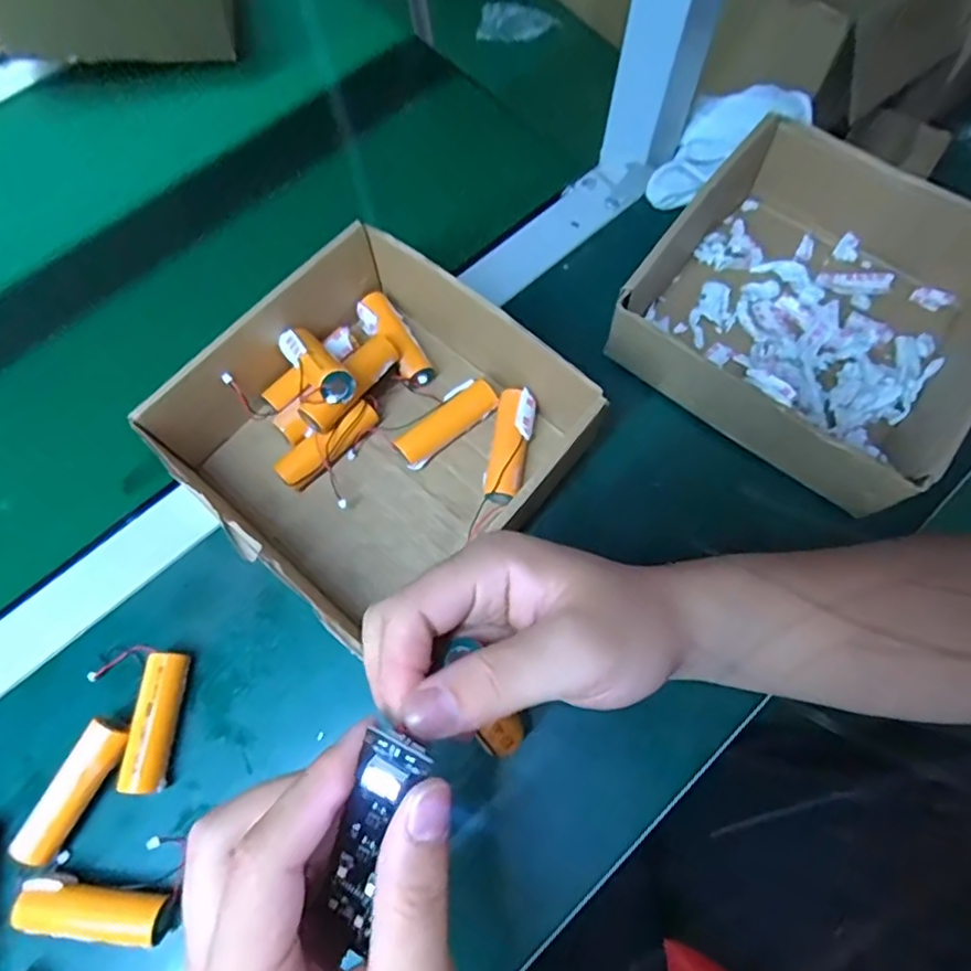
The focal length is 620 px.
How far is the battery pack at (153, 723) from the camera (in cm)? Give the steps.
Edge pixels: (167, 651), (137, 795)
True size ≈ 8.0 cm
Size in the image = √((167 − 137)² + (795 − 651)²) = 147 px
Depth = focal length × true size / size in the image = 620 × 8.0 / 147 = 33.7 cm
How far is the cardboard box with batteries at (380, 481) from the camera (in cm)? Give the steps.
Edge pixels: (243, 558), (517, 321)
True size ≈ 21.9 cm
Size in the image = √((517 − 243)² + (558 − 321)²) = 362 px
Depth = focal length × true size / size in the image = 620 × 21.9 / 362 = 37.5 cm
